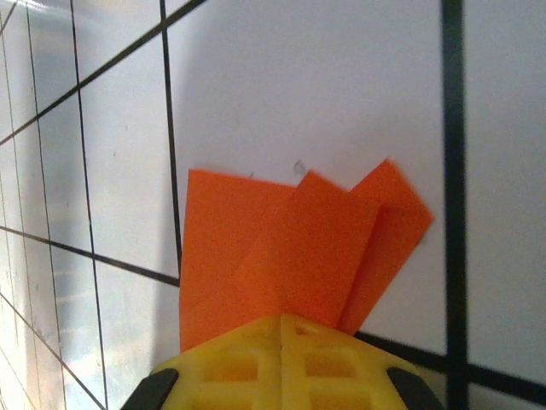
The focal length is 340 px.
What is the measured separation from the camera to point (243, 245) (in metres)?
0.101

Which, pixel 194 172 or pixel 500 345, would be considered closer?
pixel 500 345

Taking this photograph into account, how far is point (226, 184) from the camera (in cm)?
10.6

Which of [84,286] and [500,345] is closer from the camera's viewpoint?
[500,345]

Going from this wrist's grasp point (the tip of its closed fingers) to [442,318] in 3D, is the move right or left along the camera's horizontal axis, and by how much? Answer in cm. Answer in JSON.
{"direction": "right", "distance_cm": 3.2}

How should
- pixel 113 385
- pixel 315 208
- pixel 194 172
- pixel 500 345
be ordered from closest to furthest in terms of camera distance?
pixel 500 345 → pixel 315 208 → pixel 194 172 → pixel 113 385

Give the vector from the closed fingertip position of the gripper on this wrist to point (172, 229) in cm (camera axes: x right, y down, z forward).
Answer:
(-4.2, -2.6, 4.2)

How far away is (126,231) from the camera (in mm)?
166

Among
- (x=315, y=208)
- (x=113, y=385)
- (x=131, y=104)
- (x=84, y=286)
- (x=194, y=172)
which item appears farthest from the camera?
(x=84, y=286)

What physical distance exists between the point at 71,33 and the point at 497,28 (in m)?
0.222

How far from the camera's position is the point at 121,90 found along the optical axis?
15.7 centimetres

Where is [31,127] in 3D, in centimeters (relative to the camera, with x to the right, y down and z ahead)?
(-20.3, -6.8, 28.1)

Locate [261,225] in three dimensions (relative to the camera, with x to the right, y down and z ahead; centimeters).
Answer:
(-0.3, 0.5, 9.5)

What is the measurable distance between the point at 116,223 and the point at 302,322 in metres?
0.128

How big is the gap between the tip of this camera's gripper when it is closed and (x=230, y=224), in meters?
0.035

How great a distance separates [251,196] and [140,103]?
0.081m

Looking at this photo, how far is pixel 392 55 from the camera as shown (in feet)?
0.226

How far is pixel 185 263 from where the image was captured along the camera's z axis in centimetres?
12.4

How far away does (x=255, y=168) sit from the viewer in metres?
0.100

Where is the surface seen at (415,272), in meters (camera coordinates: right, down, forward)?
(0.030, 0.013, 0.070)

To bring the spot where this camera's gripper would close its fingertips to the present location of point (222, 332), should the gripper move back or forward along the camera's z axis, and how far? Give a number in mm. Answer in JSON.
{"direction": "forward", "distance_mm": 18}

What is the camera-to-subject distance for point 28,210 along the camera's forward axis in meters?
0.314

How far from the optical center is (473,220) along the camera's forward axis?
6.1 centimetres

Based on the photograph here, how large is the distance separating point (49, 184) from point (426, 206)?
0.908 ft

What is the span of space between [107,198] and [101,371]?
0.375ft

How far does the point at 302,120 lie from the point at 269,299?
0.049 m
